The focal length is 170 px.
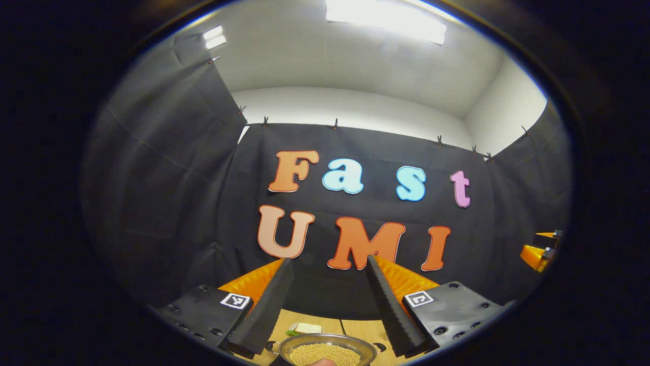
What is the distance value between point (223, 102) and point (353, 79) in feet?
6.125

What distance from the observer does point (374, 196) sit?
790 millimetres

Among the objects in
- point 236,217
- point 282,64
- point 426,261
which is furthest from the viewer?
point 282,64

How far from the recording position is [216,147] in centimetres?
79.8

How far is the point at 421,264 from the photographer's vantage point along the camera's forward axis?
0.605 metres

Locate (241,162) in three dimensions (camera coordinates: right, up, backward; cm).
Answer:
(-53.1, 15.5, -94.1)

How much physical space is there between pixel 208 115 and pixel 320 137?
716mm

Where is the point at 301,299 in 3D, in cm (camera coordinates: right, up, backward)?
(-11.4, -65.7, -61.4)

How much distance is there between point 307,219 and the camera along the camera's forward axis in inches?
30.40

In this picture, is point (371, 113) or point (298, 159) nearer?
point (298, 159)

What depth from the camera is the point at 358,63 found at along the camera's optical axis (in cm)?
152.5

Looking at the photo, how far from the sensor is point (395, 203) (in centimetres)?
76.1

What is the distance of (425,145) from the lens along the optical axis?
88.9cm

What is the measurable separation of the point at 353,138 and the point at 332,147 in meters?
0.155

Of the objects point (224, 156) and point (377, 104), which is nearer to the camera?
point (224, 156)

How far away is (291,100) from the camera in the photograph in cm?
198.3

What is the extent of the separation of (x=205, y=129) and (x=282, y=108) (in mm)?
1515
